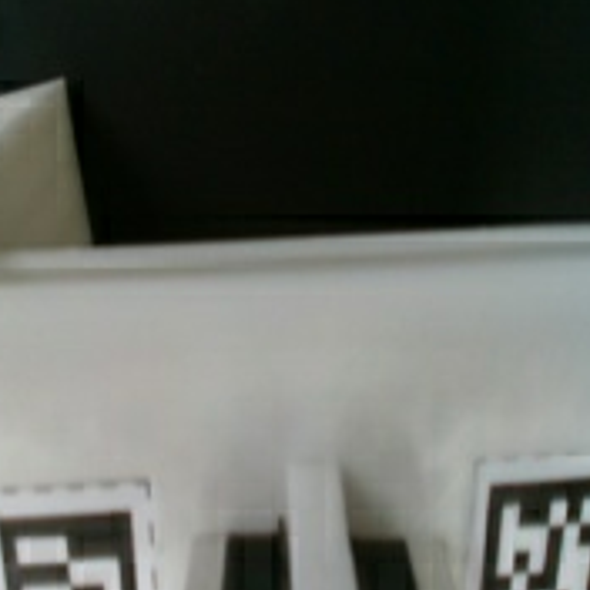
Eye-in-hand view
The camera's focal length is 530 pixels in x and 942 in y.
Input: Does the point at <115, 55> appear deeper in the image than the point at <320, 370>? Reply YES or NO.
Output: YES.
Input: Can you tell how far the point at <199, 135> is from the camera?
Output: I'd say 5.2in.
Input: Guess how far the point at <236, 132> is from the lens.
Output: Looks like 5.2in.
